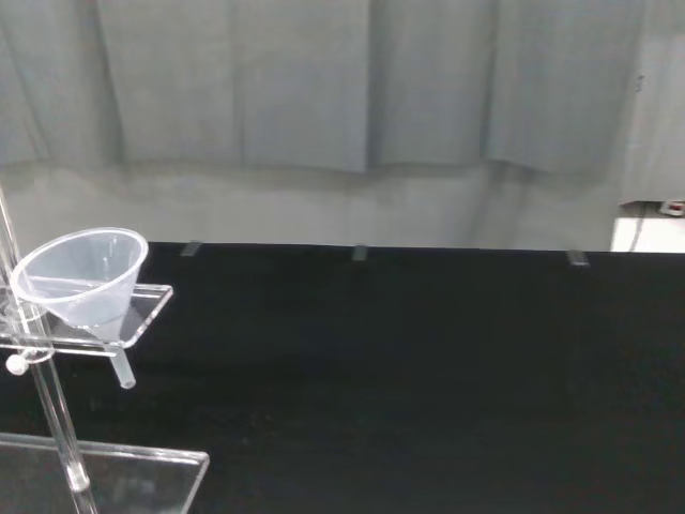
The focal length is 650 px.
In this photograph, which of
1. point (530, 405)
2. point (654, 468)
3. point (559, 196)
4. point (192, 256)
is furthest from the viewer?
point (559, 196)

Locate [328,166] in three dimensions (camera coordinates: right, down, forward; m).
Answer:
(-0.033, -0.175, 1.242)

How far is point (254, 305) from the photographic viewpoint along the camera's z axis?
0.814m

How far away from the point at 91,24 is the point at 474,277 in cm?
78.6

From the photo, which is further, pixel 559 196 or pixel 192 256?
pixel 559 196

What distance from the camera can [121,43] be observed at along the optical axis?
1141mm

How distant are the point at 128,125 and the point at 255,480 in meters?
0.859

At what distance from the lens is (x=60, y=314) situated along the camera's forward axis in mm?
425

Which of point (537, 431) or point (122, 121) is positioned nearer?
point (537, 431)

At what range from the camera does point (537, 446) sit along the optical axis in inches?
23.24

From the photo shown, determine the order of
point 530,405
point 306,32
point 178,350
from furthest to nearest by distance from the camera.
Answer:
point 306,32
point 178,350
point 530,405

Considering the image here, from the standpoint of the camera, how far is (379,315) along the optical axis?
0.786 m

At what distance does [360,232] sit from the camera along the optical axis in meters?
1.374

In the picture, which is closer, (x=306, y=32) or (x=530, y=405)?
(x=530, y=405)

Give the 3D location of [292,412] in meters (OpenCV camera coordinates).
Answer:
(-0.051, 0.151, 0.638)

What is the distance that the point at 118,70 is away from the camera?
3.843 ft

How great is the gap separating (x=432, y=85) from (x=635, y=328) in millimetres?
594

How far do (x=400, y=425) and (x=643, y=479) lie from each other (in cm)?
21.0

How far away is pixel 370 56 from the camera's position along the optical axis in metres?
1.138

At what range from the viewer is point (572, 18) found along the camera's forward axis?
3.529 feet

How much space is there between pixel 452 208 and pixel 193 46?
1.904 feet

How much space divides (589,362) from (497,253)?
0.258 m

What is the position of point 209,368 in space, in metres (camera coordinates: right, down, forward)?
(-0.146, 0.119, 0.705)
